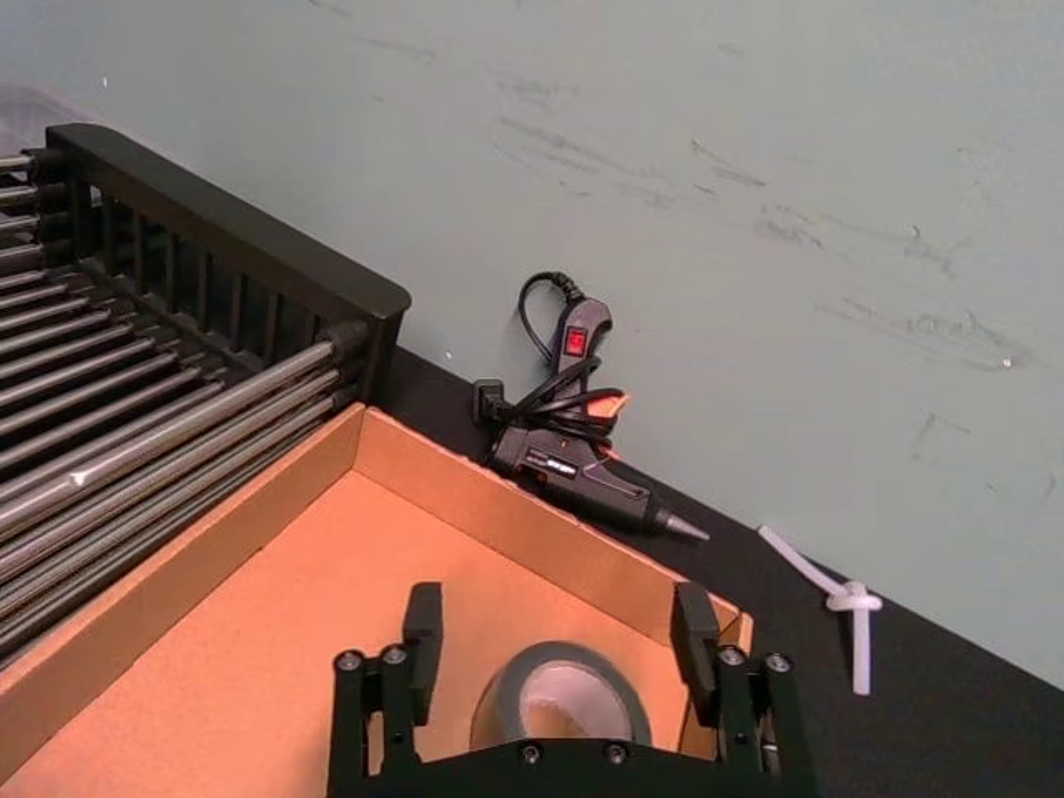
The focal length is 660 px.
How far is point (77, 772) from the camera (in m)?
0.194
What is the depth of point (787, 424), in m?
0.354
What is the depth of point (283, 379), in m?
0.249
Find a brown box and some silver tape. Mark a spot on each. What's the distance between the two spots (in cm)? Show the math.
Brown box: at (187, 682), depth: about 22.3 cm
Silver tape: at (559, 689), depth: about 24.4 cm
Gap across the image: about 12.9 cm
Depth gap = 24.4 - 22.3 = 2.1 cm
Total distance = sqrt(gap across the image^2 + depth gap^2) = sqrt(12.9^2 + 2.1^2) = 13.1 cm
